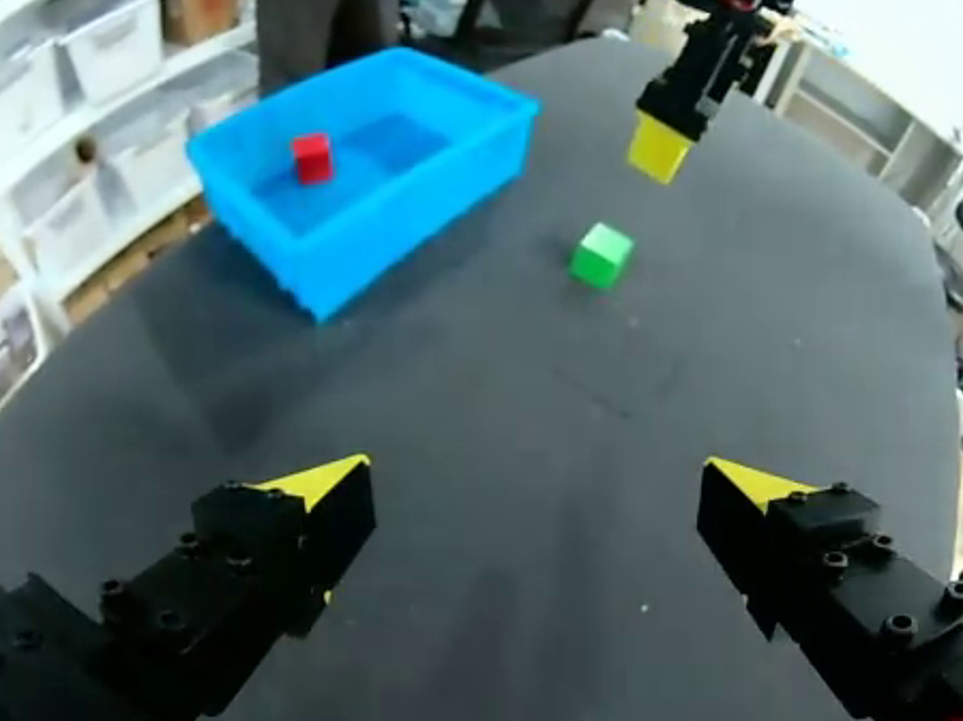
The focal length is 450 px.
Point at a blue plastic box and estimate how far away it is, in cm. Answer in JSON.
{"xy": [427, 136], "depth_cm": 39.7}
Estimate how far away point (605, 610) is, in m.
0.184
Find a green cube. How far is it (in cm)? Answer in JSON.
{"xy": [605, 249], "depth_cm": 30.7}
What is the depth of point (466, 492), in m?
0.213
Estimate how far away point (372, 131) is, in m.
0.388
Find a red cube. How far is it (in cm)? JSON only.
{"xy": [314, 146], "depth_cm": 31.4}
